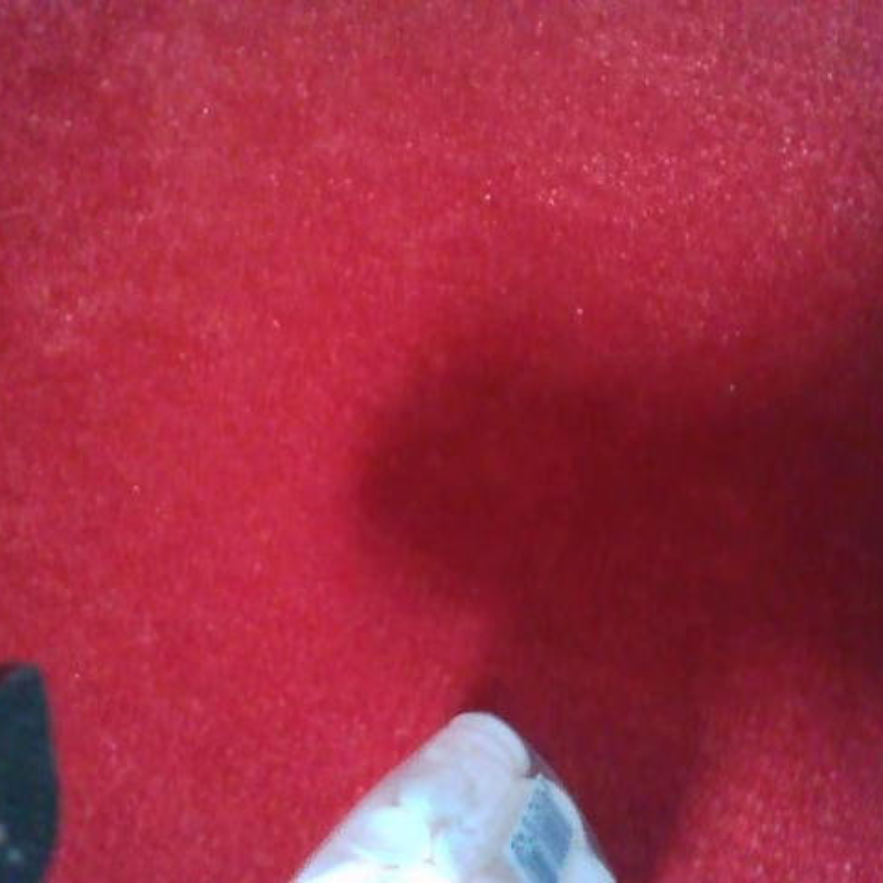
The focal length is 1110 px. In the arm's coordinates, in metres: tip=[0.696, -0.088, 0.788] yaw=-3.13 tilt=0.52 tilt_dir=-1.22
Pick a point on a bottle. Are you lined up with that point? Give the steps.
Bottle: pixel (460, 817)
Spot straight below the gripper: (532, 679)
Error right in the image ≈ -0.003 m
Error up in the image ≈ -0.010 m
Image right, in the arm's axes = (cos(yaw), sin(yaw)) = (cos(-3.13), sin(-3.13)) = (-1.000, -0.012)
Image up, in the arm's axes = (-sin(yaw), cos(yaw)) = (0.012, -1.000)
Move = error right * image right + error up * image up = -0.003 * (-1.000, -0.012) + (-0.010) * (0.012, -1.000) = (0.003, 0.010) m
New position = tip + move = (0.696, -0.088) + (0.003, 0.010) = (0.699, -0.078) m
Length of the move = sqrt(0.003^2 + 0.010^2) = 0.010 m
Lined up (within 0.02 m)? 0.010 < 0.02, so yes
